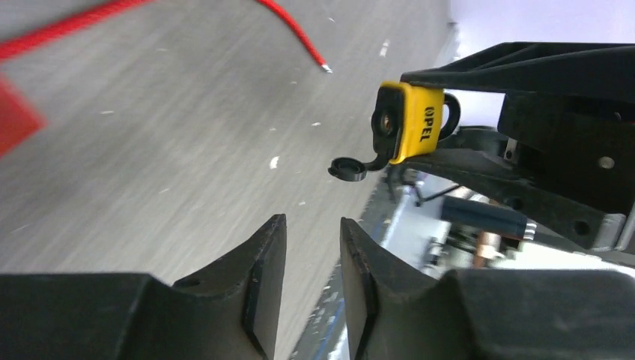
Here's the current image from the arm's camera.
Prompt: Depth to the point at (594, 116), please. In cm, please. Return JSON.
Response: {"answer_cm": 16.4}

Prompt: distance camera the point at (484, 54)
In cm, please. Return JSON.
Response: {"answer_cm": 20.6}

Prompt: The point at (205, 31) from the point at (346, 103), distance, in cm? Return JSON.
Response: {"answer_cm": 18.4}

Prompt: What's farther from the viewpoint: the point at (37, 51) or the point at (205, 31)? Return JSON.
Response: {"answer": "point at (205, 31)"}

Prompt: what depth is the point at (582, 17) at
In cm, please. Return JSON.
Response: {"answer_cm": 54.9}

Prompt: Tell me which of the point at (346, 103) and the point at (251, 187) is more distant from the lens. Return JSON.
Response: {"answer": "point at (346, 103)"}

